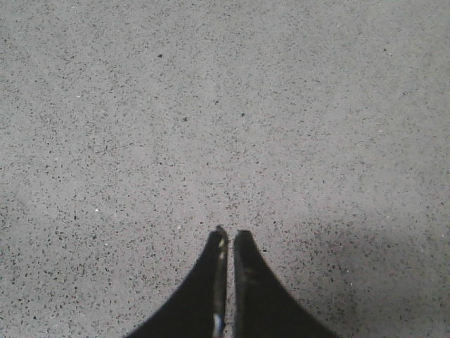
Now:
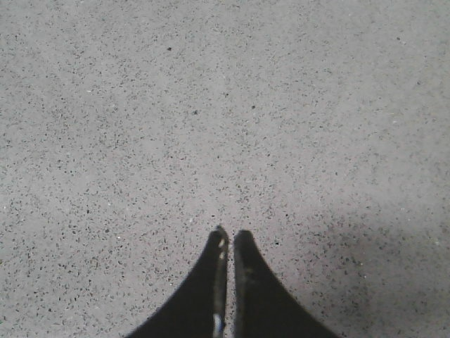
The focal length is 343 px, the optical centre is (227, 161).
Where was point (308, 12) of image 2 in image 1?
[297, 22]
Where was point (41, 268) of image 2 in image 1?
[27, 275]
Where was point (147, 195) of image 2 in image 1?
[135, 201]
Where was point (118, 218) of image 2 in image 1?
[106, 225]
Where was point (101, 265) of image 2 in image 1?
[88, 272]
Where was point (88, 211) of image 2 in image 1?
[76, 217]
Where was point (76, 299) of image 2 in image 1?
[61, 307]
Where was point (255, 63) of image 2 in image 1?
[245, 71]
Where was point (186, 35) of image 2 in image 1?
[177, 42]
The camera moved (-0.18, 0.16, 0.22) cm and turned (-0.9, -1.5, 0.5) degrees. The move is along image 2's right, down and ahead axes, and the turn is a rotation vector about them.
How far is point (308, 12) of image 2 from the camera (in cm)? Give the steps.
Same point in image 1: (297, 22)
Lens distortion: small
Without the rotation = (297, 22) rotated by (0.9, 1.5, -0.5) degrees = (306, 14)
Parallax in x = 306 - 308 = -2 px, too small to triangulate
Depth ≈ 41.3 cm
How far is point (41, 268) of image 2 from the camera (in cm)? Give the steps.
Same point in image 1: (27, 275)
Lens distortion: small
Without the rotation = (27, 275) rotated by (0.9, 1.5, -0.5) degrees = (41, 269)
Parallax in y = 269 - 268 = 1 px, too small to triangulate
Depth ≈ 29.8 cm
